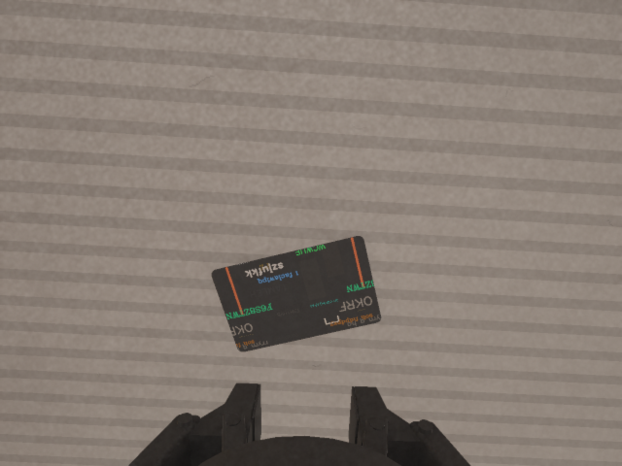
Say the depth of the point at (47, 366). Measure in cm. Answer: 23 centimeters.
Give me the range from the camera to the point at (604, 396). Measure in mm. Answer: 242 millimeters.
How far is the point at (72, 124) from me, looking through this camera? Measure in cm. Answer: 19 centimeters.
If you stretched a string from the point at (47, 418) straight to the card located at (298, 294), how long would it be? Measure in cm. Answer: 18 centimeters.
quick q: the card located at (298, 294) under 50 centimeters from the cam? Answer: Yep.
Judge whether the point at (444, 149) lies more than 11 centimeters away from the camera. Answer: Yep.
